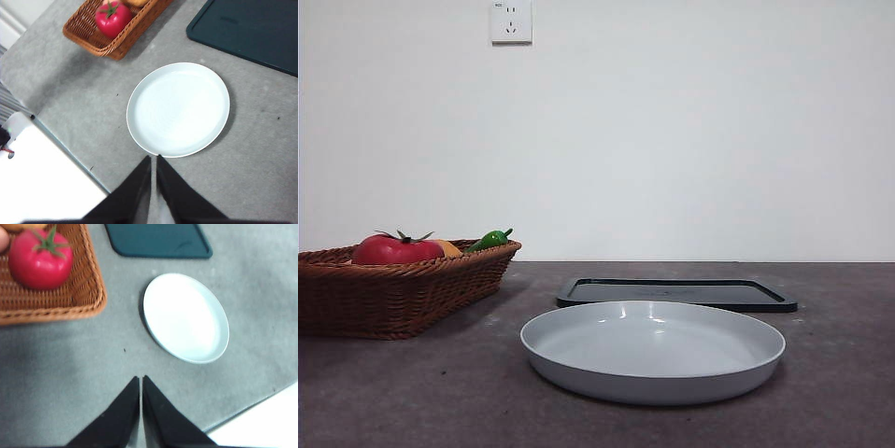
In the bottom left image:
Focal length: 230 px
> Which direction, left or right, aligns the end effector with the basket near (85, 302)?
left
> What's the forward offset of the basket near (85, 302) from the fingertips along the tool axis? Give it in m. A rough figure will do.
~0.21 meters
